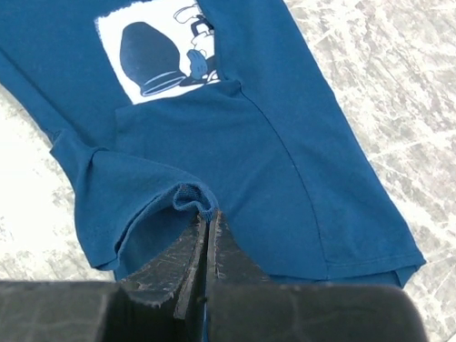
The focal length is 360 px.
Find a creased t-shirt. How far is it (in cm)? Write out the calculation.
Position in the image: (170, 78)
Edge pixels: (65, 171), (303, 40)
Size in pixels = √((303 − 65)² + (171 − 40)²) = 272 px
Real size ≈ 26.9 cm
Depth = focal length × real size / size in pixels = 360 × 26.9 / 272 = 35.6 cm
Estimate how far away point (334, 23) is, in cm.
39.5
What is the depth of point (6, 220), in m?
0.308
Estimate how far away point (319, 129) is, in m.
0.360
